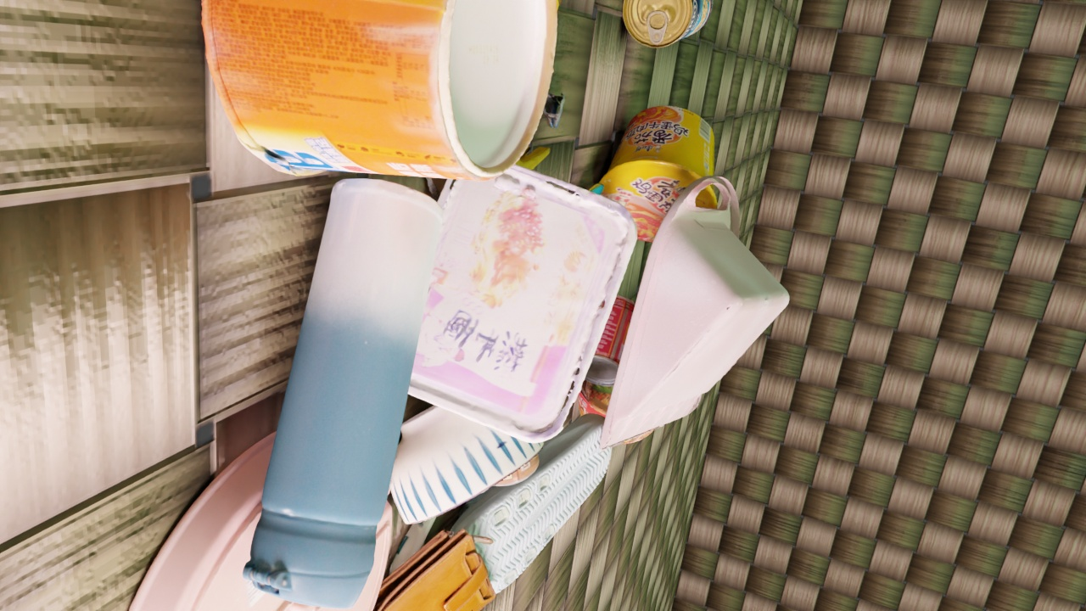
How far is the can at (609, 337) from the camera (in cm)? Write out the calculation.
Edges: (627, 298), (598, 386)
Real size ≈ 11.0 cm
Size in the image = sqrt((627 - 598)^2 + (386 - 298)^2) = 93 px
Focal length ≈ 780 px
Depth = focal length * real size / size in the image = 780 * 11.0 / 93 = 92.3 cm
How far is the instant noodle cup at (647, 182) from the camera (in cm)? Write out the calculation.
Edges: (651, 107), (651, 241)
Real size ≈ 15.7 cm
Size in the image = 241 - 107 = 134 px
Depth = focal length * real size / size in the image = 780 * 15.7 / 134 = 91.4 cm
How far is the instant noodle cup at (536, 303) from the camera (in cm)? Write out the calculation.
Edges: (558, 179), (468, 419)
Real size ≈ 18.0 cm
Size in the image = sqrt((558 - 468)^2 + (419 - 179)^2) = 256 px
Depth = focal length * real size / size in the image = 780 * 18.0 / 256 = 54.8 cm
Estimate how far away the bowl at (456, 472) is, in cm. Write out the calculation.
Edges: (403, 523), (542, 444)
Real size ≈ 11.8 cm
Size in the image = sqrt((542 - 403)^2 + (523 - 444)^2) = 160 px
Depth = focal length * real size / size in the image = 780 * 11.8 / 160 = 57.5 cm
